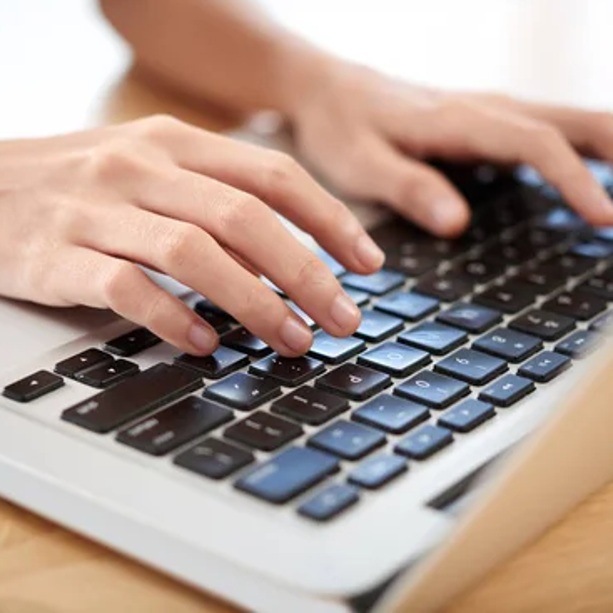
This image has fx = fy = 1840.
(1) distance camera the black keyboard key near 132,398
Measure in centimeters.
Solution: Maybe 50.2 centimeters.
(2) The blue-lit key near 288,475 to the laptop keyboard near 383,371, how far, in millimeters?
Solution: Around 70 millimeters.
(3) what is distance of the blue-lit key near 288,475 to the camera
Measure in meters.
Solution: I'd say 0.462 meters.
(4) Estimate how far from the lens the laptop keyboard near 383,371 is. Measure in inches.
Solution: About 20.6 inches from the camera.
